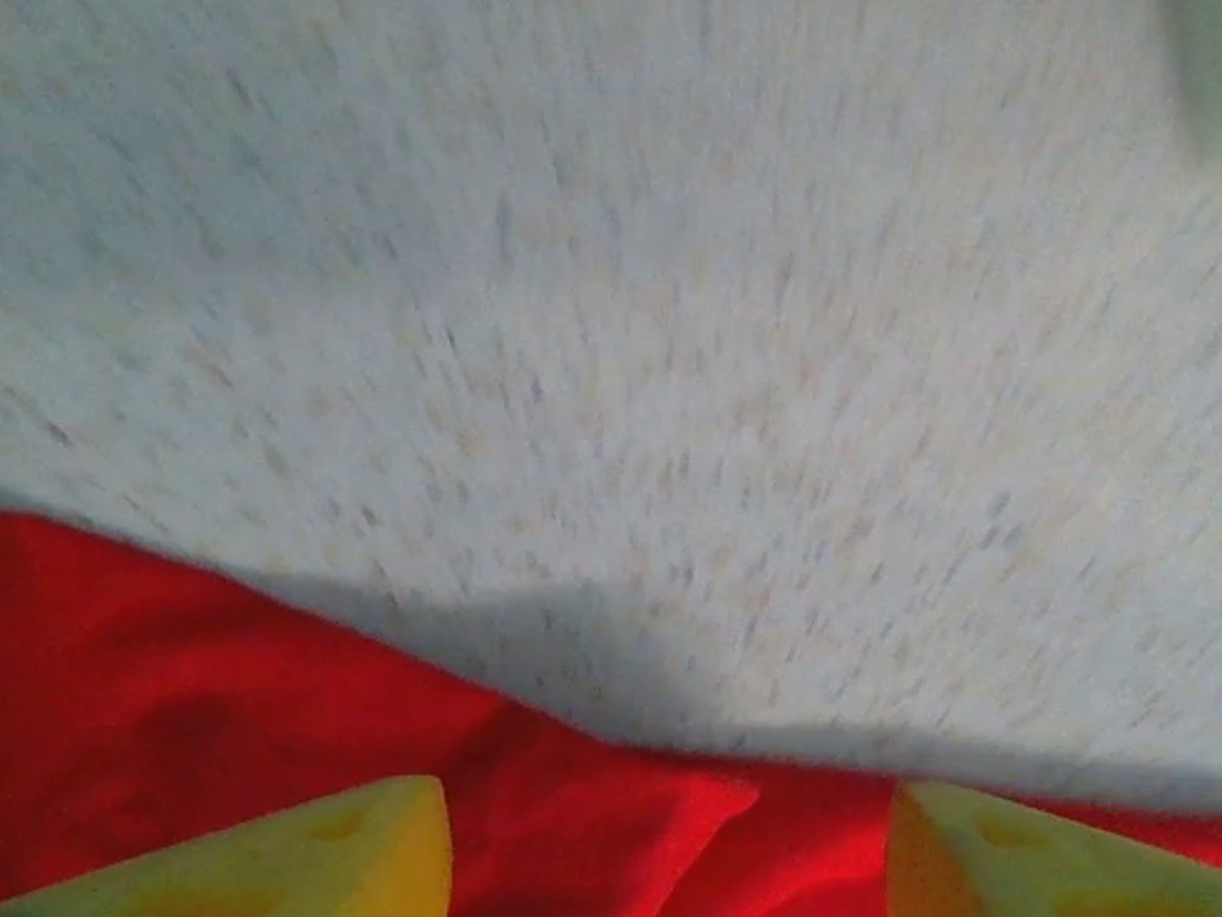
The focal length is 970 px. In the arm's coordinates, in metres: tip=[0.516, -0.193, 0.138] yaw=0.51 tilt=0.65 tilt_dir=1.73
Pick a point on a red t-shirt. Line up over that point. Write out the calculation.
Red t-shirt: at (182, 679)
Where the gripper would land: (533, 716)
Gap right in the image: about -0.068 m
Gap up in the image: about 0.007 m
Image right, in the arm's axes = (cos(yaw), sin(yaw)) = (cos(0.51), sin(0.51)) = (0.873, 0.488)
Image up, in the arm's axes = (-sin(yaw), cos(yaw)) = (-0.488, 0.873)
Move = gap right * image right + gap up * image up = -0.068 * (0.873, 0.488) + 0.007 * (-0.488, 0.873) = (-0.063, -0.027) m
Goal = tip + move = (0.516, -0.193) + (-0.063, -0.027) = (0.453, -0.220) m
Length of the move = sqrt((-0.063)^2 + (-0.027)^2) = 0.069 m
Already lined up (within 0.02 m)? 0.069 >= 0.02, so no
